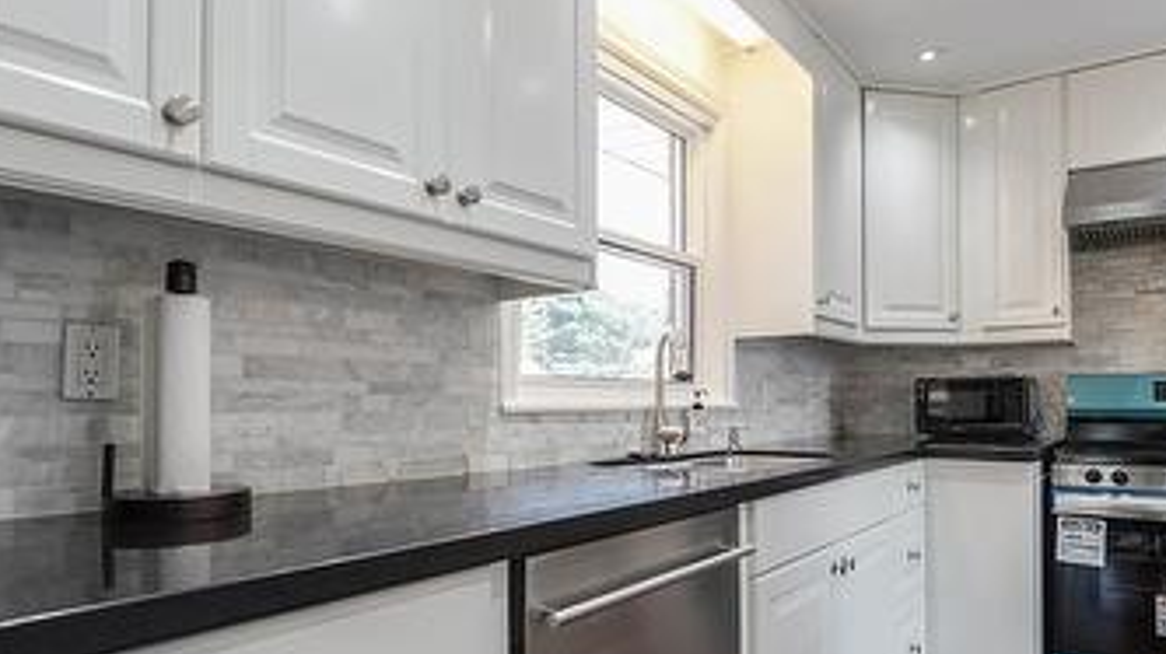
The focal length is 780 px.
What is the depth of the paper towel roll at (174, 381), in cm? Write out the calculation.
Opposite edges: (179, 293), (178, 496)
Physical size ≈ 28.8 cm
Size in pixels = √((179 - 178)² + (496 - 293)²) = 203 px
Distance = focal length × physical size / size in pixels = 780 × 28.8 / 203 = 110.7 cm
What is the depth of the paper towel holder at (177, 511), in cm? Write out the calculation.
Opposite edges: (102, 496), (252, 496)
Physical size ≈ 20.0 cm
Size in pixels = 252 - 102 = 150 px
Distance = focal length × physical size / size in pixels = 780 × 20.0 / 150 = 104.0 cm
